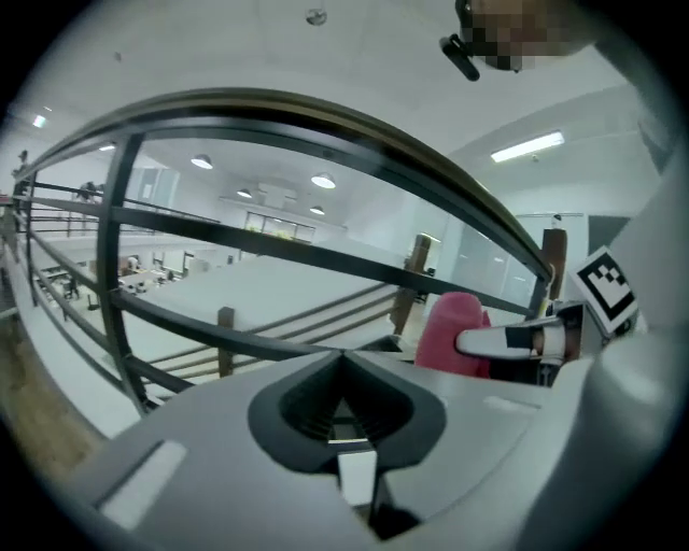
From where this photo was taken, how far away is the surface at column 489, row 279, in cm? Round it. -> Roughly 221 cm
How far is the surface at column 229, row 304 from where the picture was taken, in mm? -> Roughly 1483 mm
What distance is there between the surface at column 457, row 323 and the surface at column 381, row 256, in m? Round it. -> Roughly 1.60 m
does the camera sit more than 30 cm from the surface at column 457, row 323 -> No
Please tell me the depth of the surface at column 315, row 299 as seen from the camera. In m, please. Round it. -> Roughly 1.62 m
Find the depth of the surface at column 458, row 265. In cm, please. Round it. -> Roughly 289 cm
